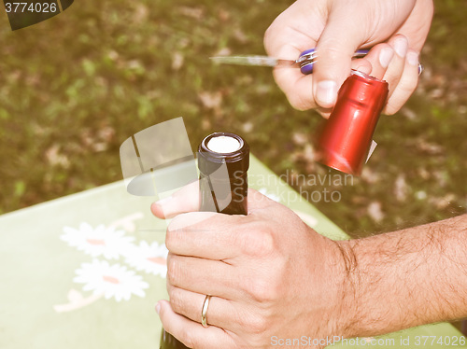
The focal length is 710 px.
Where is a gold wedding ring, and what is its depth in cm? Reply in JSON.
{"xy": [205, 312], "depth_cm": 43.8}
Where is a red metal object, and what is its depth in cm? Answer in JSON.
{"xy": [352, 123], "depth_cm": 42.1}
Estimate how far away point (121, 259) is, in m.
0.558
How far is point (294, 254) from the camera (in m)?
0.435
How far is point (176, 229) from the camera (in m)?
0.434
